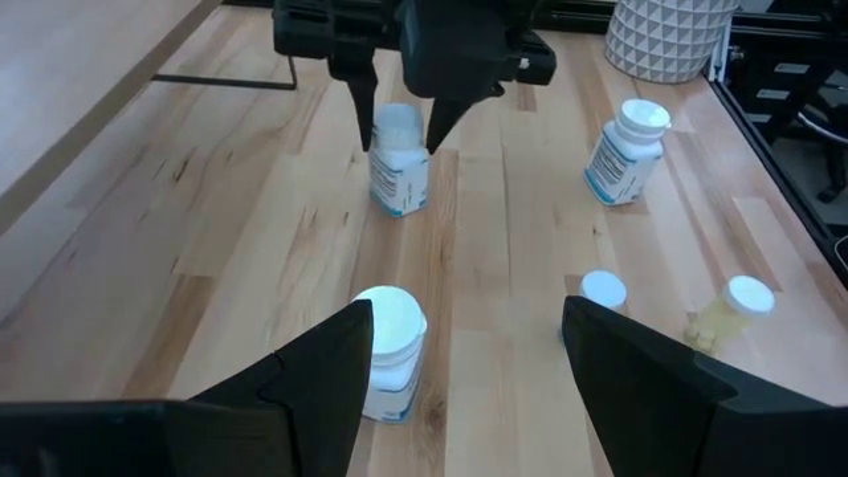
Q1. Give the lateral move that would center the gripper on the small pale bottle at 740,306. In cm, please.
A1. 18 right

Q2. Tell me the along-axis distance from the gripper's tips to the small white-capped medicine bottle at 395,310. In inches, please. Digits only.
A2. 4

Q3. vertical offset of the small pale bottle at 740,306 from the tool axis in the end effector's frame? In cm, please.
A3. 7 down

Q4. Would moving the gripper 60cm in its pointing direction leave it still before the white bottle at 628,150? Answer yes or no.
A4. no

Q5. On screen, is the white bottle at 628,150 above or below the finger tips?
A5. above

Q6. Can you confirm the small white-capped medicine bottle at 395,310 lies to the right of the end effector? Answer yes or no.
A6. no

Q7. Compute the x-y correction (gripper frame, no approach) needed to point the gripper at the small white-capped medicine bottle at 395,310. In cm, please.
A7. 3 left, then 5 down

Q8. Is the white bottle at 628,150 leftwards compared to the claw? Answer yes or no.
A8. no

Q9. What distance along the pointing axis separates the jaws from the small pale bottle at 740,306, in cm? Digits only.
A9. 14

